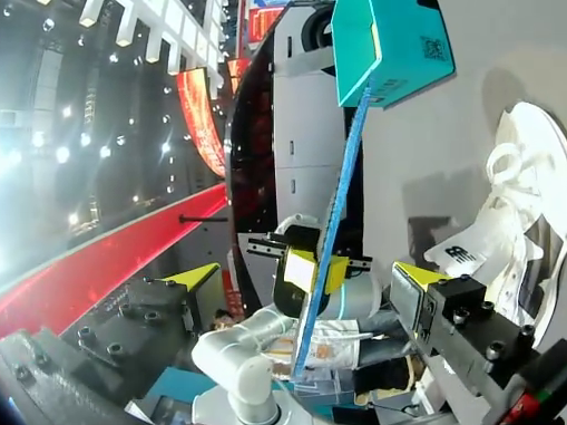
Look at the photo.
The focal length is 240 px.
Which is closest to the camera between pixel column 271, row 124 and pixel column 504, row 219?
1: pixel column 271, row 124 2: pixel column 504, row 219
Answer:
2
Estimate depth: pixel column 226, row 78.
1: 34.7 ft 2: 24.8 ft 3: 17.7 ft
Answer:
3
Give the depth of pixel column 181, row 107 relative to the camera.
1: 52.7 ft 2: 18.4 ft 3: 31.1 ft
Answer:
2
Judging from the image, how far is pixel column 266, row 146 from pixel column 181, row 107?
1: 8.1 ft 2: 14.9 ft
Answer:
2
